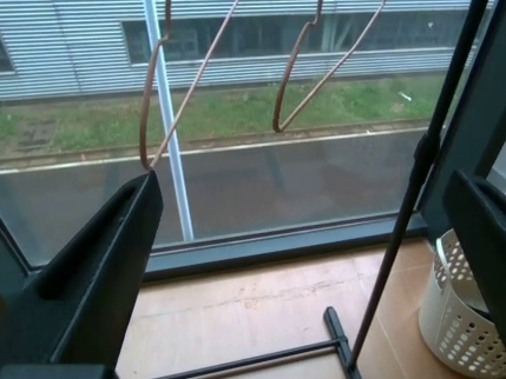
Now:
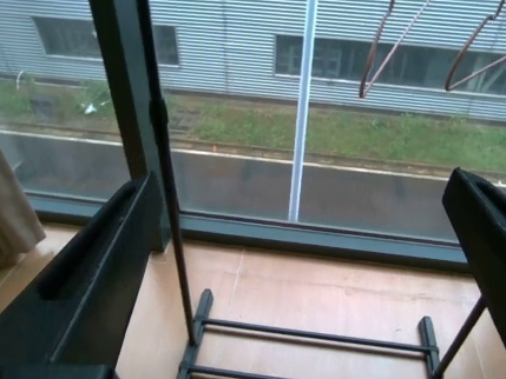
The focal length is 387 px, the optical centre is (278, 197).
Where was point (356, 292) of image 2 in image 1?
[256, 301]
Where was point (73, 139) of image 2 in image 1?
out of view
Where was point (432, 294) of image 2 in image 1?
[330, 280]
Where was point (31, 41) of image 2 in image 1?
out of view
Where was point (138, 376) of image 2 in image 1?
out of view
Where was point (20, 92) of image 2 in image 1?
out of view
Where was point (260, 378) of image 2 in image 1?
out of view
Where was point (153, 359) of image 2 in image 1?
out of view
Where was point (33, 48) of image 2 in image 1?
out of view
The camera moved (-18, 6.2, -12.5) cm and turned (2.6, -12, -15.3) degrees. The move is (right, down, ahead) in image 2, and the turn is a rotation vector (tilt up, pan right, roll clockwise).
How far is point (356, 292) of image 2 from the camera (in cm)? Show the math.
Match in image 1: (256, 301)
Lens distortion: small
With the camera's turn undone = (256, 301) rotated by (-2.6, 12, 15.3) degrees = (307, 321)
Shift in x = 307 − 356 = -49 px
Pixels from centre = 307 − 278 = 29 px
Depth = (focal length × move right − pixels from centre × move ahead) ÷ shift = (387 × (-18) − 29 × (-12.5)) ÷ (-49) = (-6966 − (-362.5)) ÷ (-49) = -6603.5 ÷ (-49) = 134.8 cm
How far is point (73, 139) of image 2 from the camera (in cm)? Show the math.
Match in image 1: out of view, so can't triangulate
Depth by eye ≈ 139.5 cm
